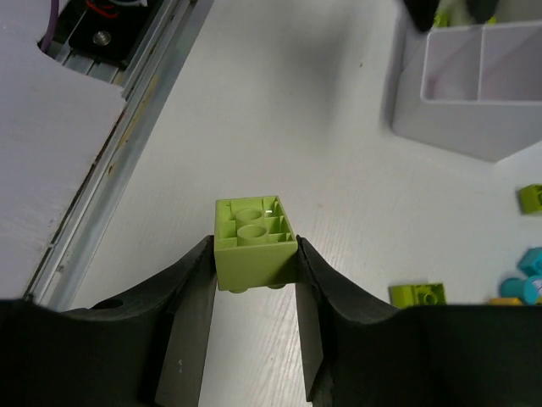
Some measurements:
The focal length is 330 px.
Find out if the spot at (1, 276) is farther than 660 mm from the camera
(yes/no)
No.
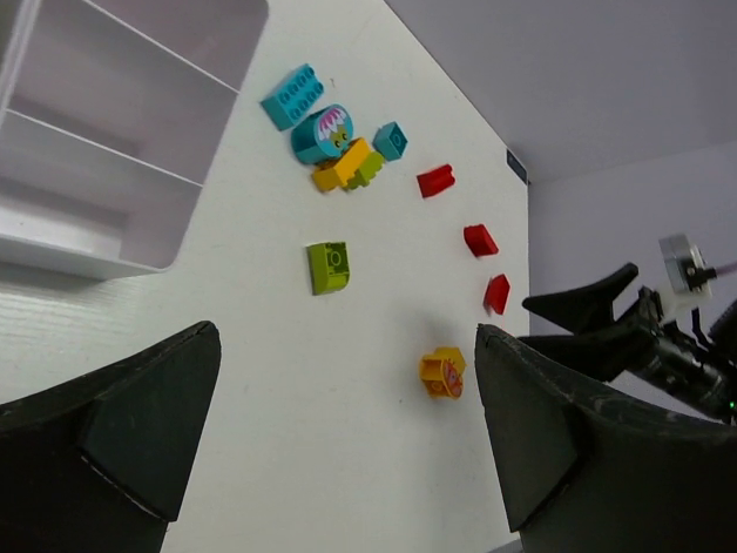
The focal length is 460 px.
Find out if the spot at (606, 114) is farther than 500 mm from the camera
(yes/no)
Yes.
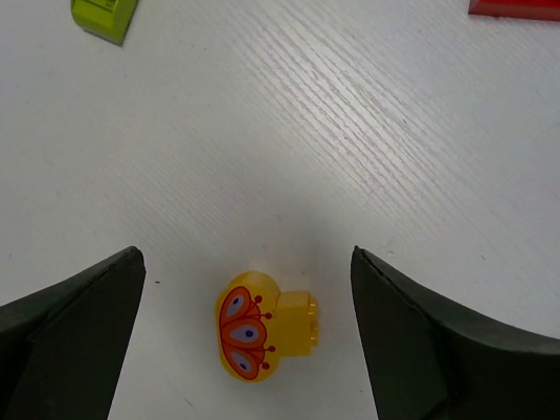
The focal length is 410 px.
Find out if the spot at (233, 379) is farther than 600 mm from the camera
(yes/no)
No.
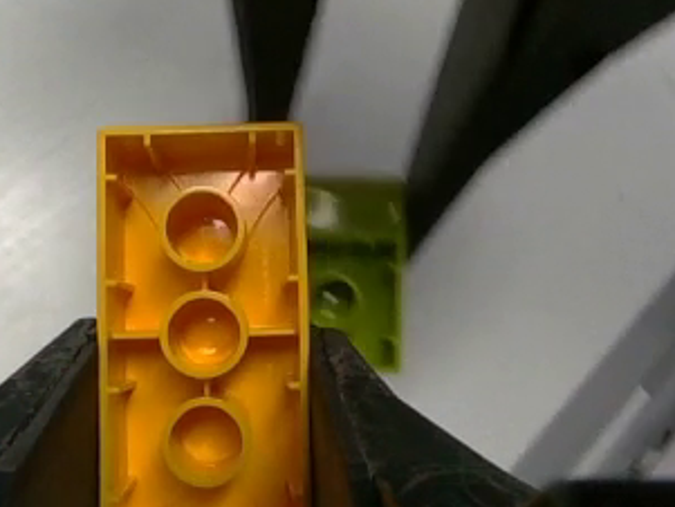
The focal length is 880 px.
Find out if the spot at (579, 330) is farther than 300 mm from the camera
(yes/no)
Yes.
